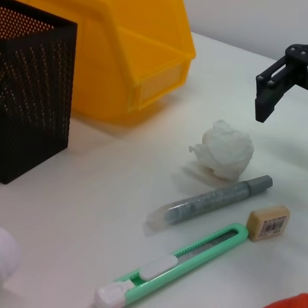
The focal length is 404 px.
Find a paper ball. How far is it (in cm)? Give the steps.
Position in the image: (223, 151)
Edge pixels: (204, 135), (247, 166)
Size in pixels = √((247 − 204)² + (166 − 135)²) = 53 px
True size ≈ 4.8 cm
Distance = focal length × true size / size in pixels = 404 × 4.8 / 53 = 36.6 cm
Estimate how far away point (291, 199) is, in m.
0.378
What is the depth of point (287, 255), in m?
0.310
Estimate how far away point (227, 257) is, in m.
0.292
